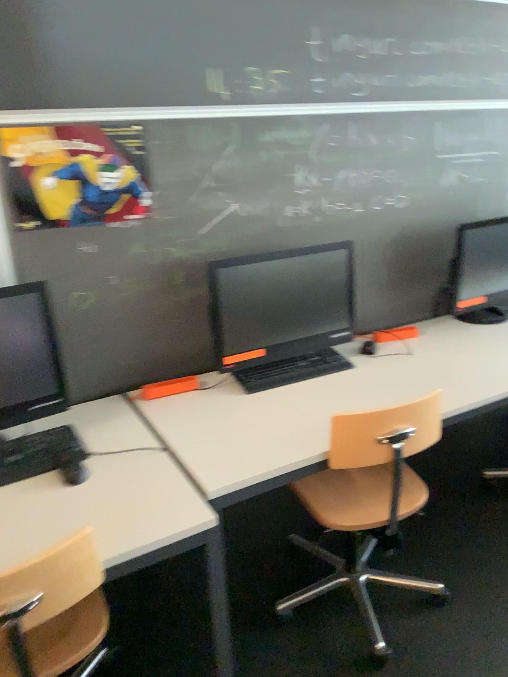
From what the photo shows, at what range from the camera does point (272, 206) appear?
210 centimetres

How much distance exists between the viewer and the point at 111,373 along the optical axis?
1.98 metres

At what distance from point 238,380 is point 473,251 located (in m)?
1.13

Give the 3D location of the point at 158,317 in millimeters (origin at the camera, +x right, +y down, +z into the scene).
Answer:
(-336, -49, 2008)

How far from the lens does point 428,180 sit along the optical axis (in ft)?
7.95

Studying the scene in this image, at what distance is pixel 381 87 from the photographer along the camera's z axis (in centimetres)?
232

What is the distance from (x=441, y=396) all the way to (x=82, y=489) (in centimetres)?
113

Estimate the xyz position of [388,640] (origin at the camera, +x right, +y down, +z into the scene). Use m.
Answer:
(0.44, 1.00, 1.82)

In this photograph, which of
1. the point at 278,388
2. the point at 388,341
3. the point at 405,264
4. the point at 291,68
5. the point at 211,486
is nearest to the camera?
the point at 211,486

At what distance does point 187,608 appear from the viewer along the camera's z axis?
198 cm

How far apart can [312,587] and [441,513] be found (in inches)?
29.5

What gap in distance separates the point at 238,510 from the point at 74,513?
122 centimetres

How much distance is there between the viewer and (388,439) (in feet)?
5.12

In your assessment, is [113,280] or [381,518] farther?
[113,280]

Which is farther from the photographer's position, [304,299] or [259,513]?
[259,513]

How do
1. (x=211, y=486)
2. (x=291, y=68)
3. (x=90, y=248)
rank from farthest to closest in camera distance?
(x=291, y=68)
(x=90, y=248)
(x=211, y=486)

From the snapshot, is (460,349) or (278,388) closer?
(278,388)

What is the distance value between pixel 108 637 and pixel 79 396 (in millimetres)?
801

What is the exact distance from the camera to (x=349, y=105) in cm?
223

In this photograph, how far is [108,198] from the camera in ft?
5.92

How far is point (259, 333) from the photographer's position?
1.98m

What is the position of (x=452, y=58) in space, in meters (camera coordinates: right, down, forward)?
(0.87, -1.20, 2.46)

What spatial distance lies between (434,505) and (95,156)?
6.46 feet
